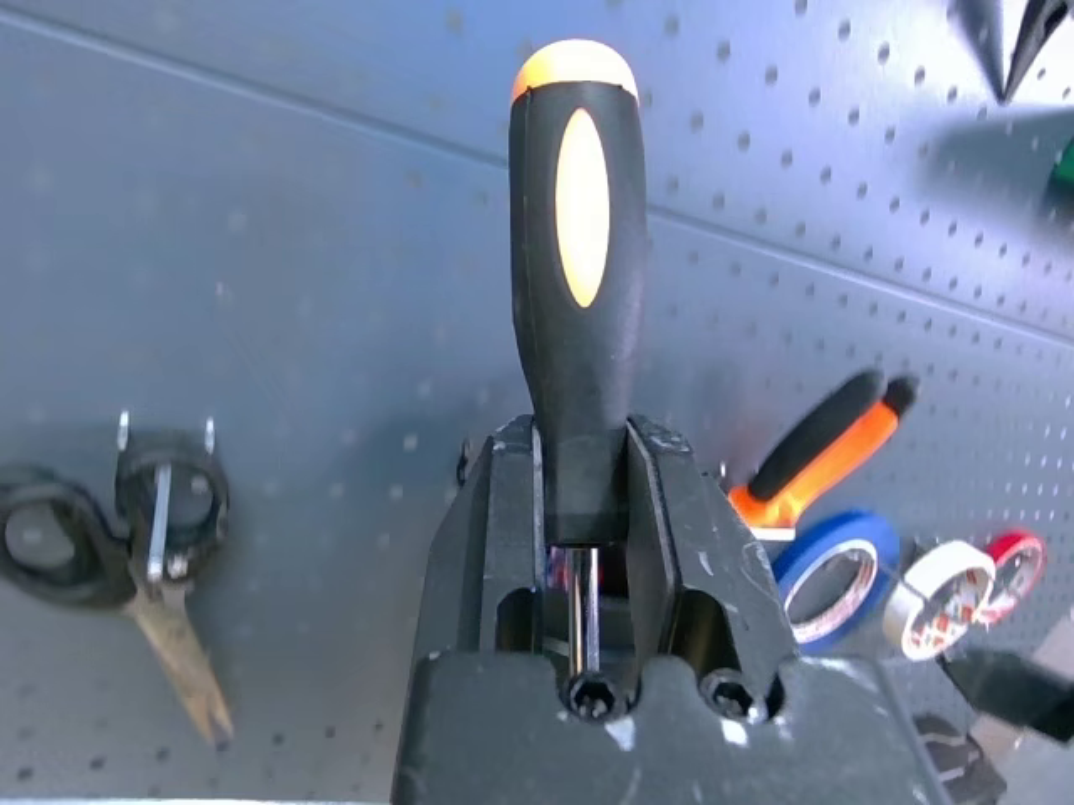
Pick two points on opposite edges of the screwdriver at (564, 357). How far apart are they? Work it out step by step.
Actual span ~ 2.1 cm
Opposite edges: (521, 359), (636, 356)
Span in the image = sqrt((636 - 521)**2 + (359 - 356)**2) = 115 px
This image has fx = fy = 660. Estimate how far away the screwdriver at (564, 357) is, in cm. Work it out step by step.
Distance from the camera = focal length * actual span / span in the image = 660 * 2.1 / 115 = 12.1 cm
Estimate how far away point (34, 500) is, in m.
0.19
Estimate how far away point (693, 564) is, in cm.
8.5
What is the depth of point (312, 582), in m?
0.28
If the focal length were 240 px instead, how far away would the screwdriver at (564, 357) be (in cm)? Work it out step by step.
Distance from the camera = focal length * actual span / span in the image = 240 * 2.1 / 115 = 4.4 cm
